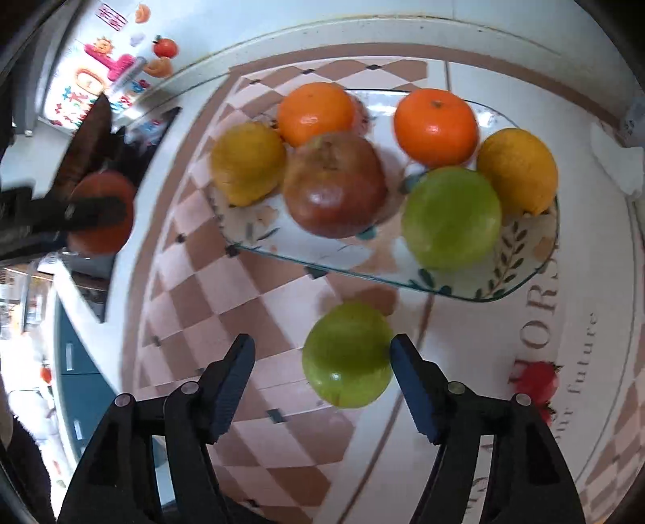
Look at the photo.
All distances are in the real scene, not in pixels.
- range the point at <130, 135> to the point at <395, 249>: 63.9 centimetres
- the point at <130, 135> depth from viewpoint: 39.2 centimetres
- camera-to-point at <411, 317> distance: 15.5 centimetres
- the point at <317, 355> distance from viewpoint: 11.8 centimetres
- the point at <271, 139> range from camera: 15.5 centimetres
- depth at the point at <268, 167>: 15.9 centimetres
